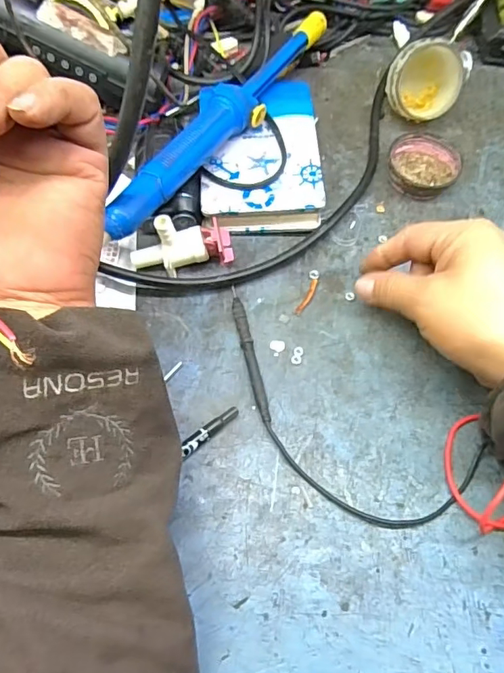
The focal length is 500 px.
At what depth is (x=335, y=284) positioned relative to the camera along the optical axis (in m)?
0.397

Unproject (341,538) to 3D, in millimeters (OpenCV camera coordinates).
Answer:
(56, 126, 303)

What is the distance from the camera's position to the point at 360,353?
0.368 meters

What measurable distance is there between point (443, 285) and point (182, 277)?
0.192 m

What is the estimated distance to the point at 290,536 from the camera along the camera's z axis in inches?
11.92

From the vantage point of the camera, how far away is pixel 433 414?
13.58 inches

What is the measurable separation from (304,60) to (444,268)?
309 millimetres

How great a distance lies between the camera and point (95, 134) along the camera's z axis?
25.0 centimetres

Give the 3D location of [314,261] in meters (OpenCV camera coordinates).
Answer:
(0.050, -0.059, 0.408)

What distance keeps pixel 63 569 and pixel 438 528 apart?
22.4cm

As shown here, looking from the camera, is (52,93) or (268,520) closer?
(52,93)

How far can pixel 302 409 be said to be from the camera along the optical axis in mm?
345

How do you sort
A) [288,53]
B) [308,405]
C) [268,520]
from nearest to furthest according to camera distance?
1. [268,520]
2. [308,405]
3. [288,53]

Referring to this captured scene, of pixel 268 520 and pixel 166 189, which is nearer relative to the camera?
pixel 268 520

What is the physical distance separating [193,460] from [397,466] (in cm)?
13.5

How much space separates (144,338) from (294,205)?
208 millimetres

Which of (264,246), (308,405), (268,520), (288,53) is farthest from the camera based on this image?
(288,53)

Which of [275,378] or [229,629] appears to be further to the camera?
[275,378]

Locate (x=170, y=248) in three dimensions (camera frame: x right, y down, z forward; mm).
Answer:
(-61, -65, 379)

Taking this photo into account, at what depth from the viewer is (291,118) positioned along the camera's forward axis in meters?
0.434

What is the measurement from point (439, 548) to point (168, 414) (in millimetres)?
191

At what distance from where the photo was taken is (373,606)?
0.284 m

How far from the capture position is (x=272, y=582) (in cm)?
28.9
